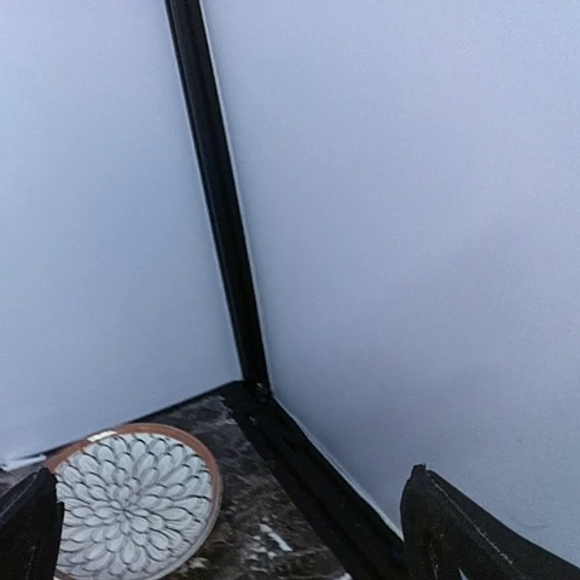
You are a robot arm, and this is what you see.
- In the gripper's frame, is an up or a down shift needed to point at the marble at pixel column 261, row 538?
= Down
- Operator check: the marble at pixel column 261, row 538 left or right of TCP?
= right
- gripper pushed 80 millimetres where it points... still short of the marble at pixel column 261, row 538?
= Yes
